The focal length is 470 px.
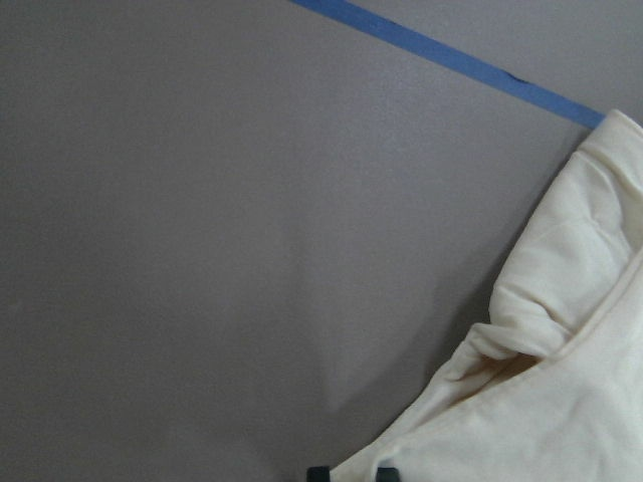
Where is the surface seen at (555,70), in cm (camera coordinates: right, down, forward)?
(10.7, -8.0, 21.5)

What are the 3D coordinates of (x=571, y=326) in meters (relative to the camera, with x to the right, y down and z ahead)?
(0.098, 0.033, 0.184)

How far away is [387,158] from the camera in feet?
0.61

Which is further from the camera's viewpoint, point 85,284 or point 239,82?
point 239,82

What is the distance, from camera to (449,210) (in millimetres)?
192

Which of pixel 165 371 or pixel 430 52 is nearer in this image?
pixel 165 371

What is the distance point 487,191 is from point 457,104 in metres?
0.04

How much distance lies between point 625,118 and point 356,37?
0.13 metres

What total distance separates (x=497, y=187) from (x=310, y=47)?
0.10 meters

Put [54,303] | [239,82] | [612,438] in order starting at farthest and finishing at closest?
[612,438], [239,82], [54,303]

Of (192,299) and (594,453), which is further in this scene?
(594,453)

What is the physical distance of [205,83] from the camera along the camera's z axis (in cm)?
16.6

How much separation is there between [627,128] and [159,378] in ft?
0.71

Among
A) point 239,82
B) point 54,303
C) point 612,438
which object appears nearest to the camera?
point 54,303

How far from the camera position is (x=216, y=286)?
159mm

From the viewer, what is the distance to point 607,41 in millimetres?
228

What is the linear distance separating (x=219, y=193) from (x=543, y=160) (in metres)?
0.14

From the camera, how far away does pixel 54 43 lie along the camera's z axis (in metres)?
0.15

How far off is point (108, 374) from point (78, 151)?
0.07m

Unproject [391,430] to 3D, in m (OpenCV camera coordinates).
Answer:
(0.025, 0.067, 0.169)

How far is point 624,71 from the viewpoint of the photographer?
0.23 m

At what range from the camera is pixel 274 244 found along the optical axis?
0.17 m

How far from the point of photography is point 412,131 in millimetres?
190
